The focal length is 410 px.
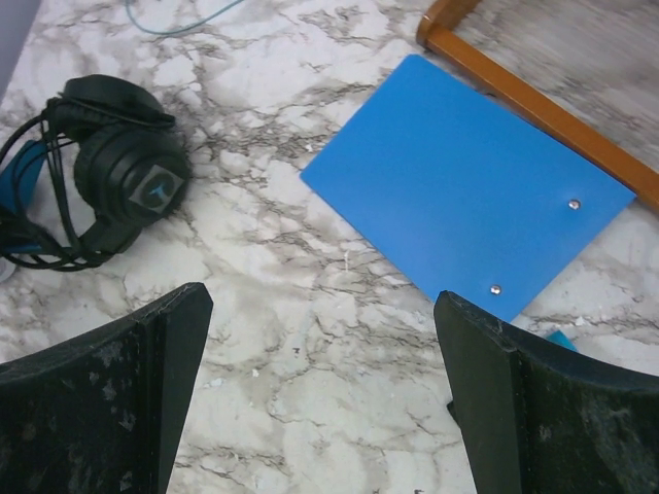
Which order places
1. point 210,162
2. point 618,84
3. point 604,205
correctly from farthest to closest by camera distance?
point 210,162 > point 618,84 > point 604,205

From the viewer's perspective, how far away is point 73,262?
399 millimetres

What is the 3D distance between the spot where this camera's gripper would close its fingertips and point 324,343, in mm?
224

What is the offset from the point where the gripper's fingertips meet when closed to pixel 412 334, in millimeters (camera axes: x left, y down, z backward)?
(-74, 53, -194)

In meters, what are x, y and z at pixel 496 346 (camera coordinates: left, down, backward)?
(-0.038, 0.022, -0.092)

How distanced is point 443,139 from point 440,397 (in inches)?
8.67

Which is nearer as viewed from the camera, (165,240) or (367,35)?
(367,35)

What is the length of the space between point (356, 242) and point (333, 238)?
23 mm

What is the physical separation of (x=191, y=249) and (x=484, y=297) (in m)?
0.288

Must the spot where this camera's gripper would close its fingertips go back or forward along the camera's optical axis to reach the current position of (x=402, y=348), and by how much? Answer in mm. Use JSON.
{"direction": "forward", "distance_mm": 195}

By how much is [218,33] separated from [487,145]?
1.072ft

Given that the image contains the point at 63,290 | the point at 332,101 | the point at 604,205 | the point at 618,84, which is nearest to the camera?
the point at 604,205

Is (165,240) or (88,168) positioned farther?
(165,240)

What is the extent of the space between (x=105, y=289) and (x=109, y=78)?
219 mm

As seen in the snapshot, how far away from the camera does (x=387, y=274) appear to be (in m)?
0.358

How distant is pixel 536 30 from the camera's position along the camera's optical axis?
0.355 m

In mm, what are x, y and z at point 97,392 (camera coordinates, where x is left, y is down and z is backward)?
(48, 29, -82)

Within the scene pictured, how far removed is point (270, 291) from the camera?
1.268 ft

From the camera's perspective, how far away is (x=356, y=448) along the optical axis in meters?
0.341

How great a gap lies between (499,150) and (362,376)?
0.224 m

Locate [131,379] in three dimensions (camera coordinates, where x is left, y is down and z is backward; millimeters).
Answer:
(48, 31, -95)

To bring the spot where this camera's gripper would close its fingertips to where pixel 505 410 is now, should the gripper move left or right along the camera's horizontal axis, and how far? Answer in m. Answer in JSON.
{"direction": "right", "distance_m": 0.044}

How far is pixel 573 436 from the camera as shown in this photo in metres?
0.064

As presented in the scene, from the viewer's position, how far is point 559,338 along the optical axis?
301 millimetres

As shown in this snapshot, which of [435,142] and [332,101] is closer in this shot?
[435,142]

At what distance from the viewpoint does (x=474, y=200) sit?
0.335m

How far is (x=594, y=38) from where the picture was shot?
34.0cm
